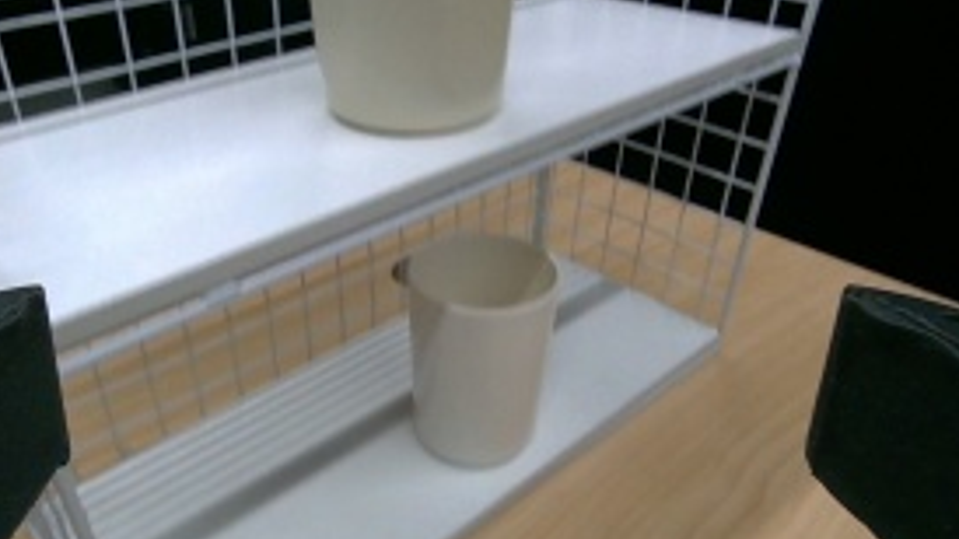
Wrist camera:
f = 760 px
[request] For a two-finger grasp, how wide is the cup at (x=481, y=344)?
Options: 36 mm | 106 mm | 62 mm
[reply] 62 mm
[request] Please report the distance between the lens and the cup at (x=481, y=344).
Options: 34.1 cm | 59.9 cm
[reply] 34.1 cm
